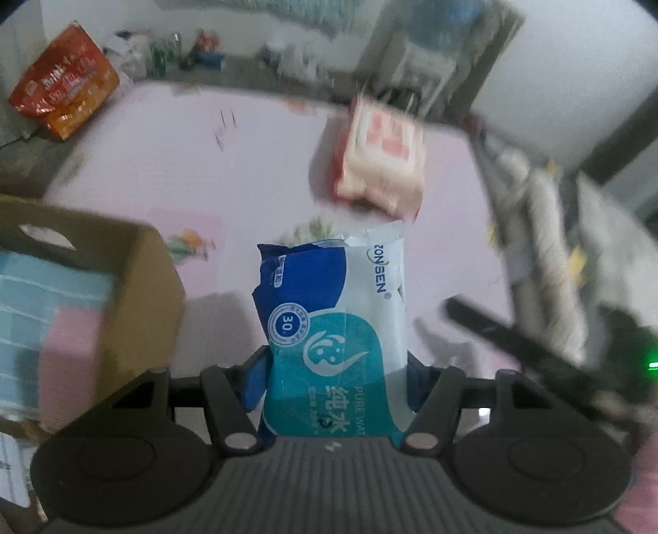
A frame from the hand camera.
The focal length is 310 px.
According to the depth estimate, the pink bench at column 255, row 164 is 35.3 centimetres from the camera.
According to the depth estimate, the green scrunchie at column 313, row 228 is 33.4 centimetres from the camera.
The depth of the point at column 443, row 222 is 38.7 centimetres.
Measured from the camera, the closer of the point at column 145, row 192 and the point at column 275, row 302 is the point at column 275, row 302.
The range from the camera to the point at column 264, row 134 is 38.1 centimetres.
